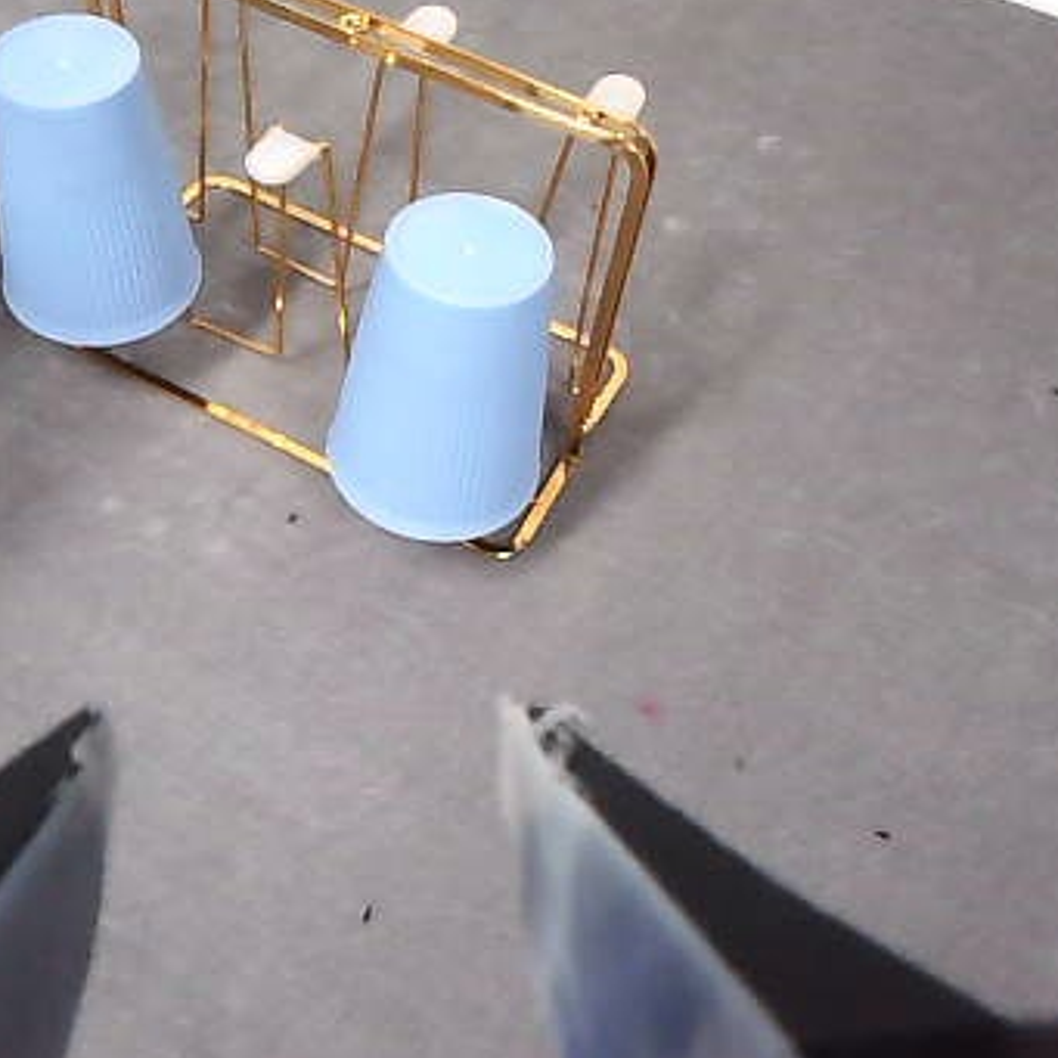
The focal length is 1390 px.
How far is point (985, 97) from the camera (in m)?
0.74
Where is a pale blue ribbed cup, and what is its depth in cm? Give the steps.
Pixel: (100, 259)
Opposite edges: (75, 16), (109, 346)
Apparent span = √((109 − 75)² + (346 − 16)²) = 332 px
Actual span ≈ 12.4 cm
Depth = focal length × actual span ÷ apparent span = 1390 × 12.4 ÷ 332 = 51.9 cm
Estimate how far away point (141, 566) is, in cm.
55.0
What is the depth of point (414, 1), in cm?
76.7
